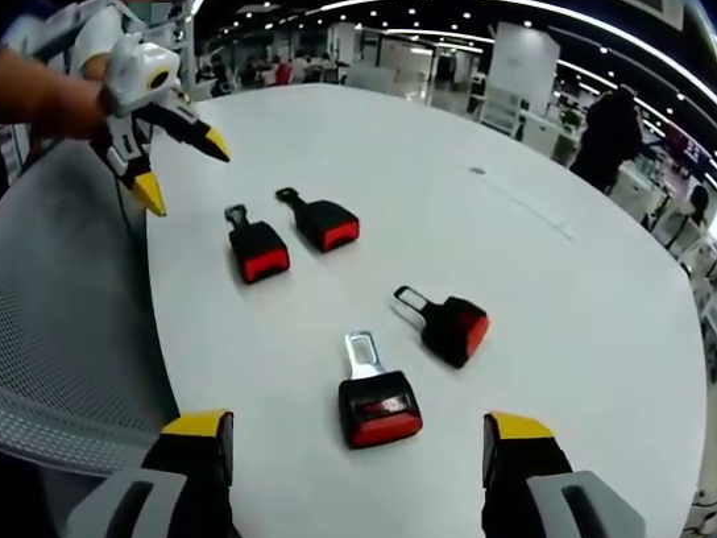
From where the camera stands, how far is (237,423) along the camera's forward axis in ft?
0.542

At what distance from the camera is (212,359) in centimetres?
20.0

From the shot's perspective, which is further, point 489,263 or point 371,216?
point 371,216

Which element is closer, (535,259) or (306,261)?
(306,261)

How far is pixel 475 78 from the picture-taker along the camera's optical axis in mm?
3758

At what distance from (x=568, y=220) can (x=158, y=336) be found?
68.5 cm

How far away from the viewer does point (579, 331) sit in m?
0.249

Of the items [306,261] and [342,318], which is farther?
[306,261]

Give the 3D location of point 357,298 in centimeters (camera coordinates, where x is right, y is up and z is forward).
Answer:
(-0.1, -2.8, 26.2)

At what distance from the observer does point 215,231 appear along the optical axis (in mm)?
323

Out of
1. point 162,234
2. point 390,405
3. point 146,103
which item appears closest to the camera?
point 390,405

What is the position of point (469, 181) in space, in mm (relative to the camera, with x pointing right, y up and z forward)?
(217, 171, 496)

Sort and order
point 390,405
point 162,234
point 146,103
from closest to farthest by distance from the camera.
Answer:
point 390,405 → point 146,103 → point 162,234

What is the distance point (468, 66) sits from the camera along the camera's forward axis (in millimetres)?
3906

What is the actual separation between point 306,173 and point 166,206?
0.243m

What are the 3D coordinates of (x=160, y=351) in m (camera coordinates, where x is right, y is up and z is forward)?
(-0.202, -0.082, 0.224)

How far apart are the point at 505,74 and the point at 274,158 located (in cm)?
476.3

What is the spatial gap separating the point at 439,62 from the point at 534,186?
17.547 ft

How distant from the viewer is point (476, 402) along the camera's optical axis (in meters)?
0.192

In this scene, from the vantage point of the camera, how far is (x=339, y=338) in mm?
229

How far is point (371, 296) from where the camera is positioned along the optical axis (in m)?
0.265

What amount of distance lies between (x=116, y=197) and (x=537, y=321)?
60.1 cm

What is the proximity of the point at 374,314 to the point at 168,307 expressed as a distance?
0.206 m
